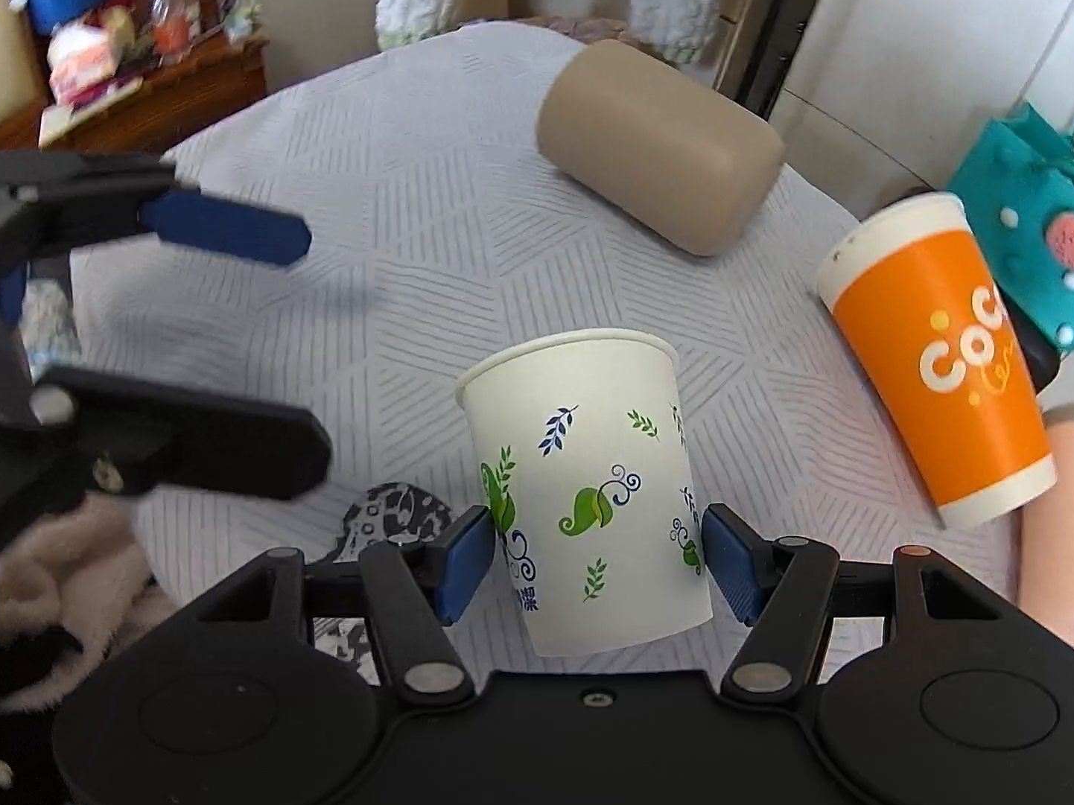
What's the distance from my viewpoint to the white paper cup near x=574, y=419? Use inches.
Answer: In camera coordinates, the white paper cup near x=574, y=419 has a depth of 5 in.
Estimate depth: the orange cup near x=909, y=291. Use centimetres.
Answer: Measured from the camera, the orange cup near x=909, y=291 is 20 cm away.
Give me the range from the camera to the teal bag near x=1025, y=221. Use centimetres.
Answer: From the lens, the teal bag near x=1025, y=221 is about 53 cm away.
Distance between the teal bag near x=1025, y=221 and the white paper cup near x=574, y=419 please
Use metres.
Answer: The straight-line distance between the teal bag near x=1025, y=221 and the white paper cup near x=574, y=419 is 0.72 m.
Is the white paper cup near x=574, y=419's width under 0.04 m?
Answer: No.
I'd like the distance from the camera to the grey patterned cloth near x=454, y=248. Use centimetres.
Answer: The grey patterned cloth near x=454, y=248 has a depth from the camera of 25 cm.
